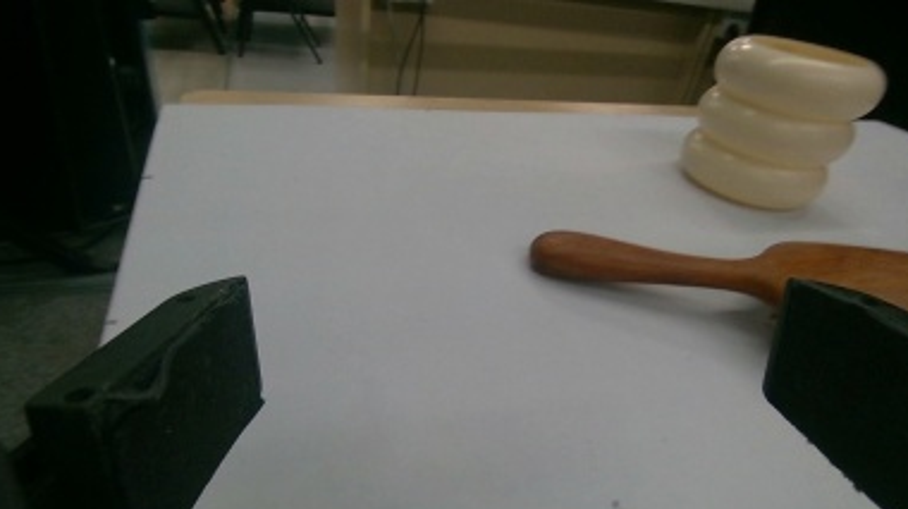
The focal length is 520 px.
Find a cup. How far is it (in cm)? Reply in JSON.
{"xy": [782, 123], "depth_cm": 34.0}
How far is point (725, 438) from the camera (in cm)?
19.3
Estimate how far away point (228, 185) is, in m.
0.29
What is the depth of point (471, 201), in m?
0.32
